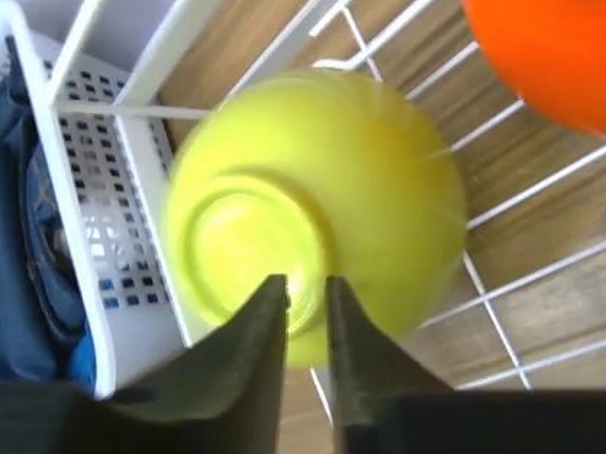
[INFO] the spot at (411, 266) distance from viewpoint: 17.3 cm
[INFO] distant one of the spot at (437, 155), the spot at (444, 112): the spot at (444, 112)
[INFO] the spot at (416, 267) camera distance: 17.4 cm
[INFO] the spot at (300, 306) vs the spot at (535, 219) closest: the spot at (300, 306)
[INFO] the spot at (422, 247) depth estimate: 17.4 cm
